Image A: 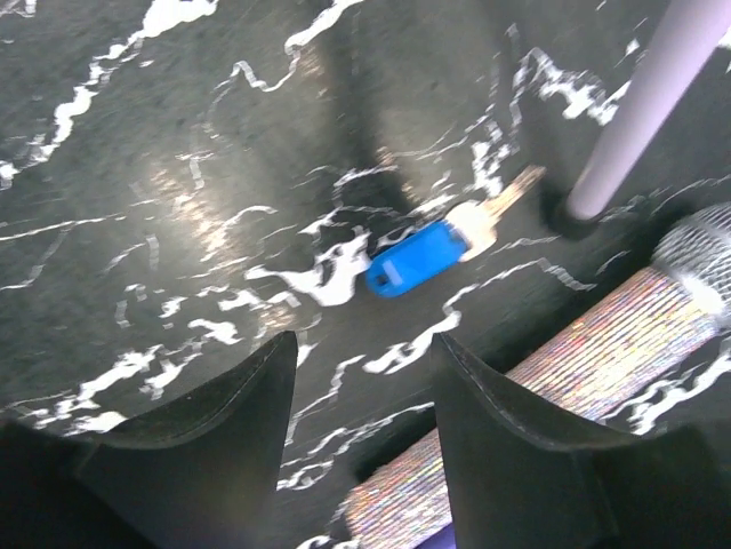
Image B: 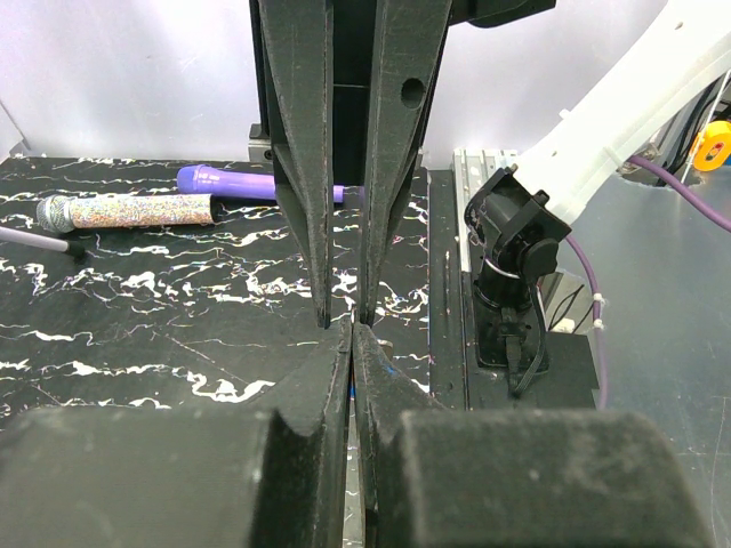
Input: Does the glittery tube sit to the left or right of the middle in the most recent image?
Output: left
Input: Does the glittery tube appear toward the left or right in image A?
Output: right
